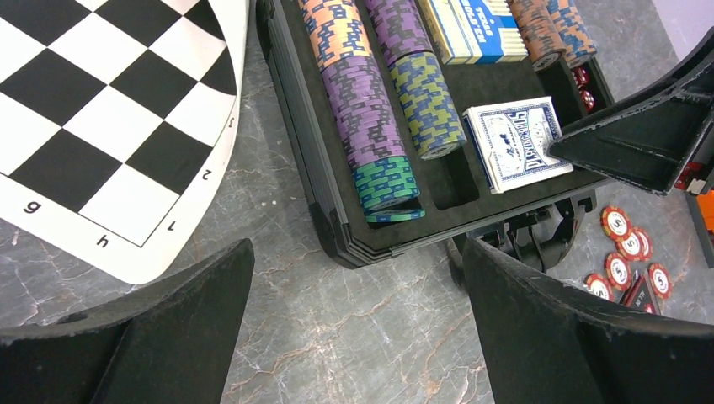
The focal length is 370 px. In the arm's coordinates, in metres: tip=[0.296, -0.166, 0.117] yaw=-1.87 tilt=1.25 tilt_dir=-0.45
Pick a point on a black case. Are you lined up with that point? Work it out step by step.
Black case: pixel (360, 243)
Spot straight below the gripper: (294, 279)
Offset right in the image ~ 0.026 m
Offset up in the image ~ 0.015 m
Image right, in the arm's axes = (cos(yaw), sin(yaw)) = (cos(-1.87), sin(-1.87)) = (-0.295, -0.956)
Image up, in the arm's axes = (-sin(yaw), cos(yaw)) = (0.956, -0.295)
Move = offset right * image right + offset up * image up = 0.026 * (-0.295, -0.956) + 0.015 * (0.956, -0.295) = (0.007, -0.029) m
Goal = tip + move = (0.296, -0.166) + (0.007, -0.029) = (0.303, -0.195) m
Distance to move = sqrt(0.007**2 + (-0.029)**2) = 0.030 m
Lined up (within 0.02 m)? 0.030 >= 0.02, so no
